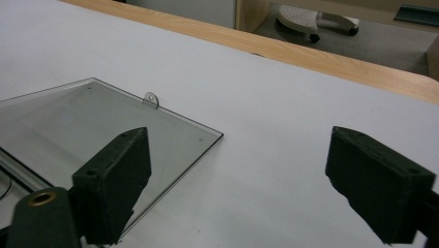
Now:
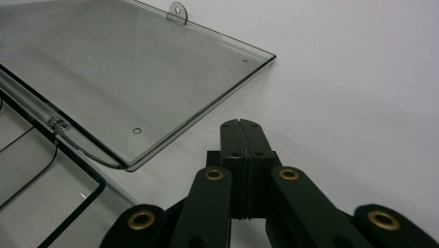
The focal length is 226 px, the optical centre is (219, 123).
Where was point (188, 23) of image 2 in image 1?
[159, 108]
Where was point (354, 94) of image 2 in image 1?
[277, 161]
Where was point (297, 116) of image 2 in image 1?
[238, 181]
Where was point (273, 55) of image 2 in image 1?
[222, 133]
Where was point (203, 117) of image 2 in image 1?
[171, 186]
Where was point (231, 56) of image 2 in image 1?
[191, 135]
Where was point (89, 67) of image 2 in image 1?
[82, 149]
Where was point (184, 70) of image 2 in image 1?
[157, 148]
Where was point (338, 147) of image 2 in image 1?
[264, 202]
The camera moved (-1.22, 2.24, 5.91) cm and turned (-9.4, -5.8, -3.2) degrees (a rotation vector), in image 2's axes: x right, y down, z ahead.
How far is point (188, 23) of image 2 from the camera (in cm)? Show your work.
In image 1: (159, 108)
Lens distortion: small
Without the rotation = (159, 108) rotated by (9.4, 5.8, 3.2) degrees = (184, 68)
Shift in y = 68 - 23 = 45 px
Pixels from centre = 68 - 123 = -55 px
Depth = (focal length · move down - pixels from centre · move ahead) / shift = (226 · 2.24 - (-55) · 5.91) / 45 = (506.24 - (-325.05)) / 45 = 831.29 / 45 = 18.5 cm
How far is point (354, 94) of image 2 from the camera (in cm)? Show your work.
In image 1: (277, 161)
Lens distortion: small
Without the rotation = (277, 161) rotated by (9.4, 5.8, 3.2) degrees = (300, 128)
Shift in x = 300 - 354 = -54 px
Pixels from centre = 300 - 219 = 81 px
Depth = (focal length · move right - pixels from centre · move ahead) / shift = (226 · (-1.22) - 81 · 5.91) / (-54) = (-275.72 - 478.71) / (-54) = -754.43 / (-54) = 14.0 cm
